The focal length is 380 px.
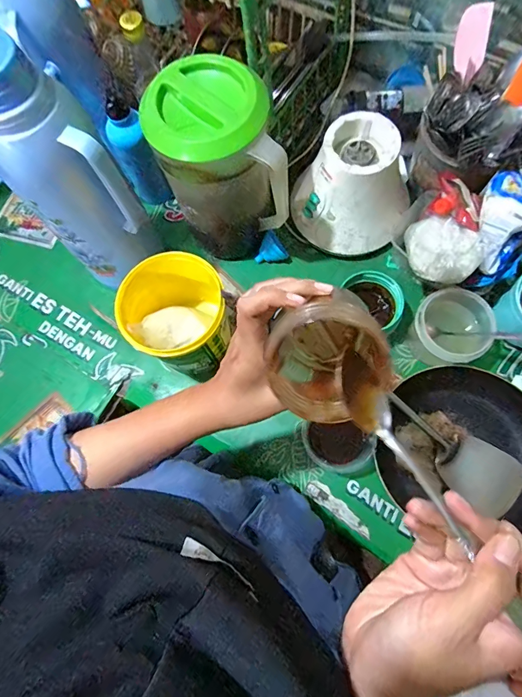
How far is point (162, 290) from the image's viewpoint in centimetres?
57.1

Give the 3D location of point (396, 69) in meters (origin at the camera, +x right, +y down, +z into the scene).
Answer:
(0.236, -0.485, 0.663)

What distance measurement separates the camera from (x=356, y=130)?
0.566 metres

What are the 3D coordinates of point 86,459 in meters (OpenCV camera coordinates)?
(-0.158, 0.101, 0.347)

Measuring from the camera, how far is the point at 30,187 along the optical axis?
0.433 metres

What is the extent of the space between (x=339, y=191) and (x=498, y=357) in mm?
359

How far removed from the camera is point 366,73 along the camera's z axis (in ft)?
2.213

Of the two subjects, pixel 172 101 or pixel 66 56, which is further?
pixel 66 56

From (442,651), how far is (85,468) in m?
0.298

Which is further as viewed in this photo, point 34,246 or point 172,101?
point 34,246

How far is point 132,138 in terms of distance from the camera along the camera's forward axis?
587 millimetres

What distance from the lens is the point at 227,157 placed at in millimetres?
449

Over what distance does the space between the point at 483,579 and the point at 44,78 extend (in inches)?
21.44

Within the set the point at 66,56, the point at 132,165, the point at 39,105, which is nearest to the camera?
the point at 39,105

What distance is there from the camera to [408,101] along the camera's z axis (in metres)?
0.623

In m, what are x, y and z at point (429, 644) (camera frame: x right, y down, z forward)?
(0.086, 0.152, 0.196)

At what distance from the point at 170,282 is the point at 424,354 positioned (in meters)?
0.411

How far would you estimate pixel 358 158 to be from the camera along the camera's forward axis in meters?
0.550

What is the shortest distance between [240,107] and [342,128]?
0.208 metres

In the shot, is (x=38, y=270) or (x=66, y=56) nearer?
(x=66, y=56)

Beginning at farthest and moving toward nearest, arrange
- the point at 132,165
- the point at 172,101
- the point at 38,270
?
the point at 38,270 > the point at 132,165 > the point at 172,101

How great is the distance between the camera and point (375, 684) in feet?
0.700

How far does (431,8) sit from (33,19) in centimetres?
55.8
